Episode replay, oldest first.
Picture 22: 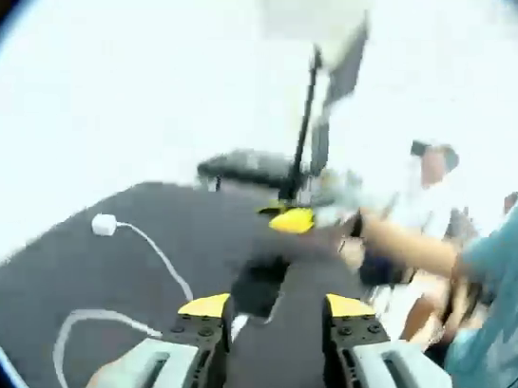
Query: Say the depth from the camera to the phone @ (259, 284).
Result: About 31 cm.
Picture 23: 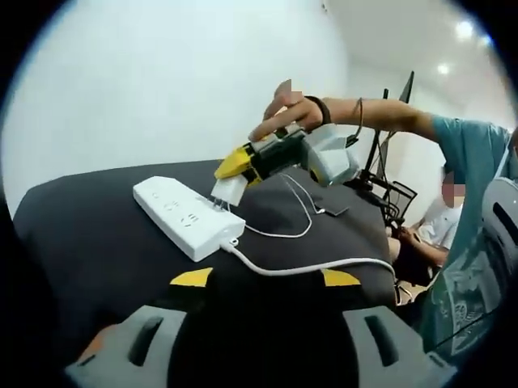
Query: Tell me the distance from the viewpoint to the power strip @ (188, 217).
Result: About 21 cm.
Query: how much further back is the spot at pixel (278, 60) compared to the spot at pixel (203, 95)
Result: About 19 cm.
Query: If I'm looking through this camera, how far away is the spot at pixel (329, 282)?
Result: About 8 cm.
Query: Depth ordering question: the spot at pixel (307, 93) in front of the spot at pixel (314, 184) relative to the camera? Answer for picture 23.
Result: No.
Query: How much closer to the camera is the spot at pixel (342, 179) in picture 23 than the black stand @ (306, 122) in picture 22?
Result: 64 cm.
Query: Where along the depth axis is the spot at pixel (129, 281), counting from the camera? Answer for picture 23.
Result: About 12 cm.
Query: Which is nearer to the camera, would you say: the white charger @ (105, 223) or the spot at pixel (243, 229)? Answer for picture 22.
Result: The white charger @ (105, 223).
